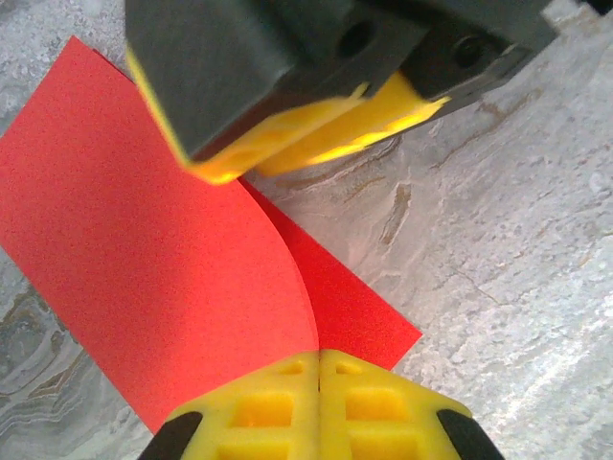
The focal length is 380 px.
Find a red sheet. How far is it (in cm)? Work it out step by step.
Pixel: (169, 273)
Endpoints: (96, 359), (243, 189)
Span in pixels = √((243 − 96)² + (359 − 189)²) = 225 px
Physical span ≈ 9.7 cm
Distance = focal length × physical span ÷ span in pixels = 380 × 9.7 ÷ 225 = 16.4 cm
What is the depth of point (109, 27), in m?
0.18
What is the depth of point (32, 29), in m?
0.19
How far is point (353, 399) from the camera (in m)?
0.07
